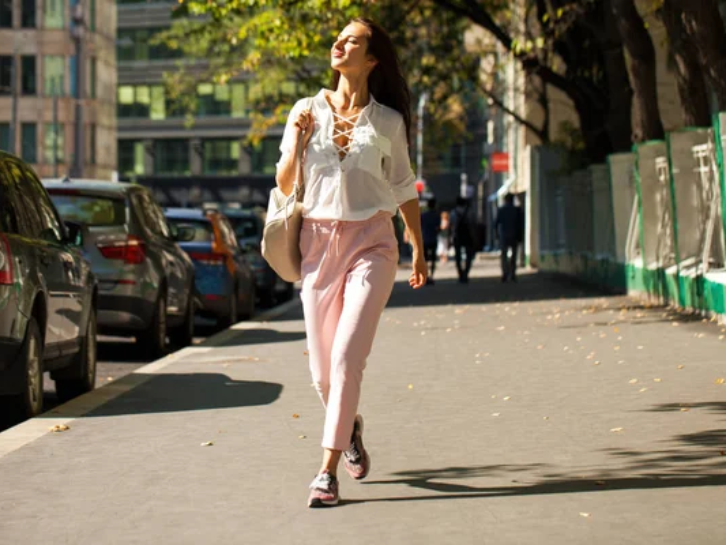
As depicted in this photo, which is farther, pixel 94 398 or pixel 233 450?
pixel 94 398

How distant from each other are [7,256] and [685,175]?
38.2 feet

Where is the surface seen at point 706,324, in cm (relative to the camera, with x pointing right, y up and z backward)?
(342, -52, -1787)

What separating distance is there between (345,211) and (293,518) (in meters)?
1.33

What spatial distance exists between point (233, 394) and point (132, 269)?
4.61 metres

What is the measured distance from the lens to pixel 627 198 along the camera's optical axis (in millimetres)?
26397

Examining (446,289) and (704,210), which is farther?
(446,289)

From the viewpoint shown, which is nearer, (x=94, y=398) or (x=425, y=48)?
(x=94, y=398)

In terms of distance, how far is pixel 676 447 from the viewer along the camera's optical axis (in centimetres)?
874

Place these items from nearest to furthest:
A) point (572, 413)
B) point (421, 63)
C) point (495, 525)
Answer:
point (495, 525) < point (572, 413) < point (421, 63)

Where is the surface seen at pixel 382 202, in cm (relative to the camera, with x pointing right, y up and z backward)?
(8, 30, -757)

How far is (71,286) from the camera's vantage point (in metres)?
12.3

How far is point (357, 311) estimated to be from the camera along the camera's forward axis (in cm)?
744

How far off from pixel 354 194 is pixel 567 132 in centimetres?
2997

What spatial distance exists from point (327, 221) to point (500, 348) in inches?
342

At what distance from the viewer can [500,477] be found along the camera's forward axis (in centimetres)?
791

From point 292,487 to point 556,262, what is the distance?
32.0 metres

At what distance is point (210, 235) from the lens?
71.2 ft

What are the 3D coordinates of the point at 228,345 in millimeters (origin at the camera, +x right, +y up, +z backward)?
(-1309, -707, -17446)

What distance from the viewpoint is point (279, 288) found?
97.7 ft

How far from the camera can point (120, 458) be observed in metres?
8.80

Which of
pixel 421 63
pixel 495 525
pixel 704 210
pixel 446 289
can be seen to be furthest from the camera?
pixel 421 63

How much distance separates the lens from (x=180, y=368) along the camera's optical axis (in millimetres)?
14346
